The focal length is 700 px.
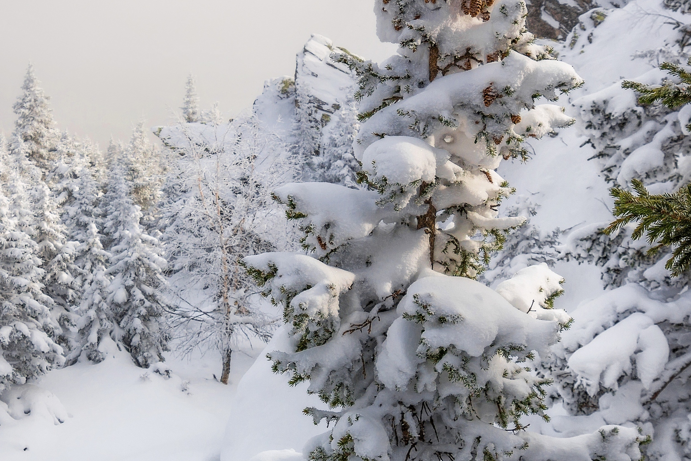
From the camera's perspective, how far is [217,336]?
29.9 meters

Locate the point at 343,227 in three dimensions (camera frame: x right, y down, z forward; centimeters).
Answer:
(-6, -4, 632)

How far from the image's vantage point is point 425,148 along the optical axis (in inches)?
242

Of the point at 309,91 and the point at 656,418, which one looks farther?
the point at 309,91

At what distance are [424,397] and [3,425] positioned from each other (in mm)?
21538

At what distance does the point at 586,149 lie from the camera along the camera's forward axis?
29.4 m

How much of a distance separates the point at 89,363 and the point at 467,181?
86.0 ft

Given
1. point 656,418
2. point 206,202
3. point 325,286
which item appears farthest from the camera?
point 206,202

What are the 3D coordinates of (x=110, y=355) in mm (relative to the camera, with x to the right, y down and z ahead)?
(-10480, 5592, 29782)

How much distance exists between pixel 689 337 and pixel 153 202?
140ft

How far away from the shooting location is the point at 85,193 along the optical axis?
1327 inches

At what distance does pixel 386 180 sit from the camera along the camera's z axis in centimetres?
587

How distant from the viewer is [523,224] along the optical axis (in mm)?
6773

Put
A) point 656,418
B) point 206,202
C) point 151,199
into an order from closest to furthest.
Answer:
point 656,418, point 206,202, point 151,199

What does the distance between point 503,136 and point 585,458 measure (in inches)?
115

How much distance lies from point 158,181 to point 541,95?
156ft

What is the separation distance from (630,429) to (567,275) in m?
18.7

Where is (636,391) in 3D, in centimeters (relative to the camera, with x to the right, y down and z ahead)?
(368, 211, 1042)

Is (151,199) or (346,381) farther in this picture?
(151,199)

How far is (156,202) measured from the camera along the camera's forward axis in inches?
1893

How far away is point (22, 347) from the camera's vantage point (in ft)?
80.2

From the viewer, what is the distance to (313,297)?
5778 mm

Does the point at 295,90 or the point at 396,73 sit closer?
the point at 396,73
